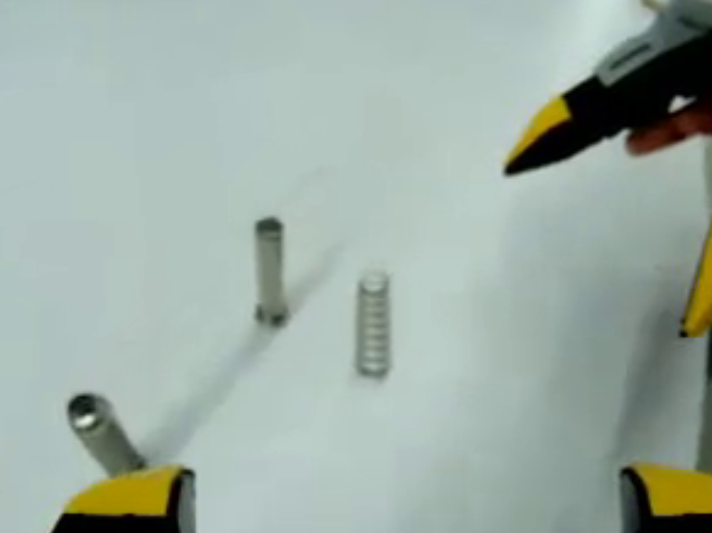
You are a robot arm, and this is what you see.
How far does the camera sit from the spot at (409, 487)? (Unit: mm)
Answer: 194
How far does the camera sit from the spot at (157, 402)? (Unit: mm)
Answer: 207
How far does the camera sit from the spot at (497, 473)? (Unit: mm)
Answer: 201
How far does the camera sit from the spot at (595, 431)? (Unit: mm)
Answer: 215
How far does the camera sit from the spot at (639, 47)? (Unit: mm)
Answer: 213
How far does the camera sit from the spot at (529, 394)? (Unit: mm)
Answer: 227
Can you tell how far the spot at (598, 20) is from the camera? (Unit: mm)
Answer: 648
